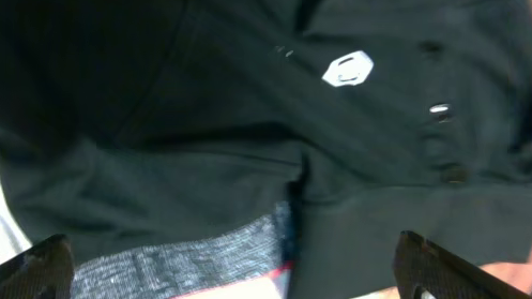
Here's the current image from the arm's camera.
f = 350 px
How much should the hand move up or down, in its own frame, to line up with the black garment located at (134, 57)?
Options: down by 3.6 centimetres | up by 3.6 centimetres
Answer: up by 3.6 centimetres
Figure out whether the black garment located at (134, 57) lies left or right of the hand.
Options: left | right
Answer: left
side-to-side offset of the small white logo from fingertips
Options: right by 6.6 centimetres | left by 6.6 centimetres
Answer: right by 6.6 centimetres
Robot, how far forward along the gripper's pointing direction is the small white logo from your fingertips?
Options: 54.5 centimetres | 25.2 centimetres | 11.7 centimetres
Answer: 11.7 centimetres
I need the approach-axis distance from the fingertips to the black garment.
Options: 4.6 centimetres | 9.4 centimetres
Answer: 9.4 centimetres
